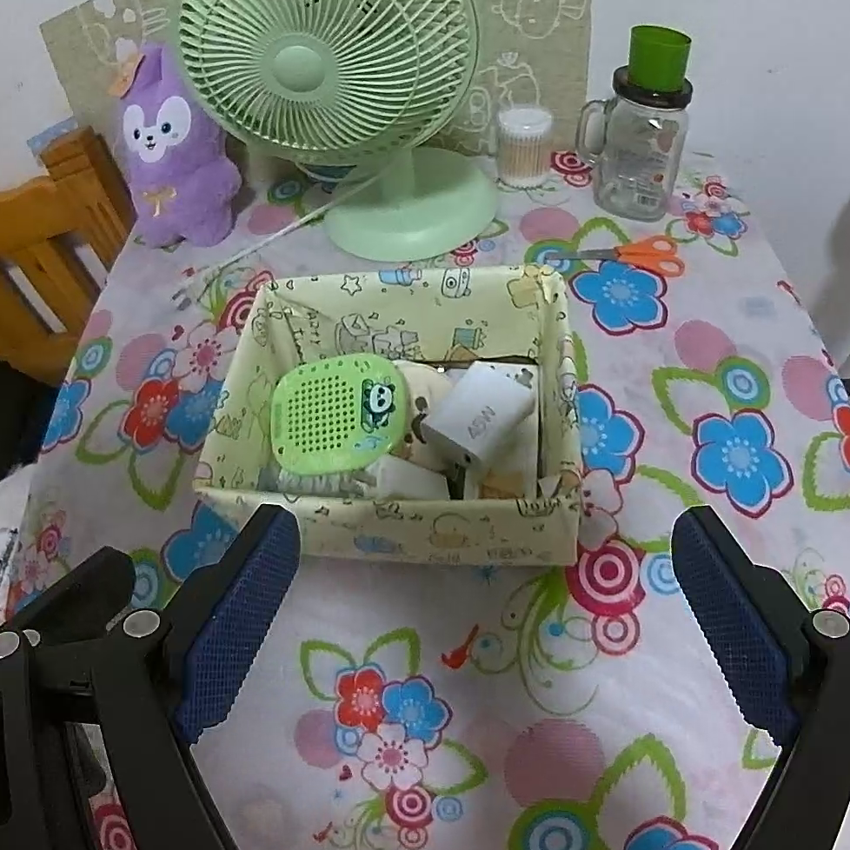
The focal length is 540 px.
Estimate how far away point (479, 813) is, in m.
0.227
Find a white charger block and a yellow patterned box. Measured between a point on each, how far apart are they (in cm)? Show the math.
White charger block: pixel (471, 427), depth: about 31.3 cm
Yellow patterned box: pixel (403, 313), depth: about 34.8 cm
Difference across the image: about 8.4 cm
Depth difference = 34.8 - 31.3 = 3.5 cm
Distance = sqrt(difference across the image^2 + depth difference^2) = sqrt(8.4^2 + 3.5^2) = 9.1 cm
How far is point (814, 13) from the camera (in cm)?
43.8
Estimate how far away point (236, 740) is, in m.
0.248
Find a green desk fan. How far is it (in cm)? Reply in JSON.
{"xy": [326, 38], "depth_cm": 27.0}
